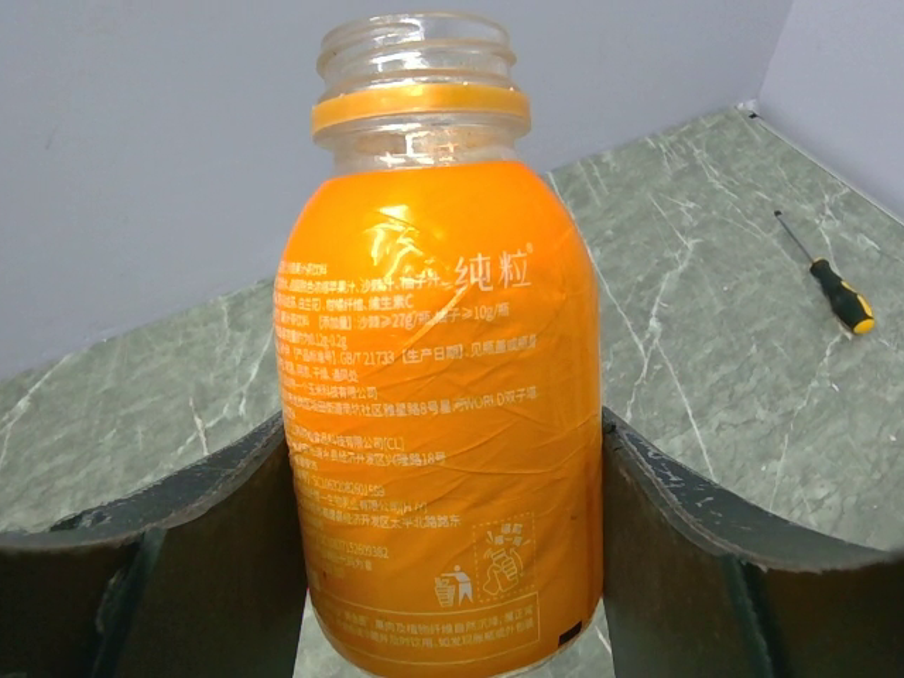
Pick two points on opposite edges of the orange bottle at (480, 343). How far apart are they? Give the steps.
Physical size ~ 5.6 cm
Edges: (276, 349), (597, 340)
Size in pixels = sqrt((597 - 276)**2 + (349 - 340)**2) = 321 px
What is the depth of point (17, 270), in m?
0.553
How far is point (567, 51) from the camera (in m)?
0.691
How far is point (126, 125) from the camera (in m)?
0.514
